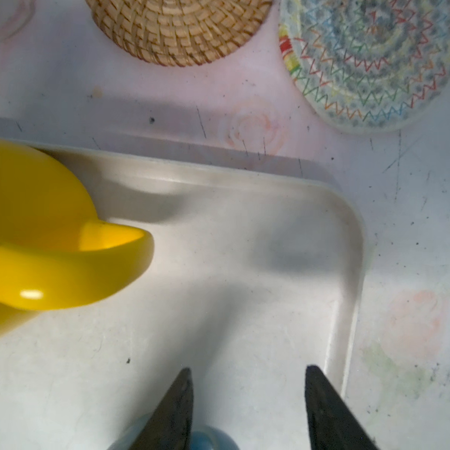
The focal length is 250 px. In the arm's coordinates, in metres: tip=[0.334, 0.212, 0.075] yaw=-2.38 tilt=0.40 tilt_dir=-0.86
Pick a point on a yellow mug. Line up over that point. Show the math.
Yellow mug: at (0, 247)
Spot straight below the gripper: (244, 315)
Error right in the picture ≈ -0.063 m
Error up in the picture ≈ 0.049 m
Picture right, in the arm's axes = (cos(yaw), sin(yaw)) = (cos(-2.38), sin(-2.38)) = (-0.724, -0.690)
Picture up, in the arm's axes = (-sin(yaw), cos(yaw)) = (0.690, -0.724)
Move = error right × picture right + error up × picture up = -0.063 × (-0.724, -0.690) + 0.049 × (0.690, -0.724) = (0.079, 0.008) m
Target = tip + move = (0.334, 0.212) + (0.079, 0.008) = (0.413, 0.220) m
Distance to move = √(0.079² + 0.008²) = 0.079 m
Already lined up (within 0.02 m)? 0.079 ≥ 0.02, so no
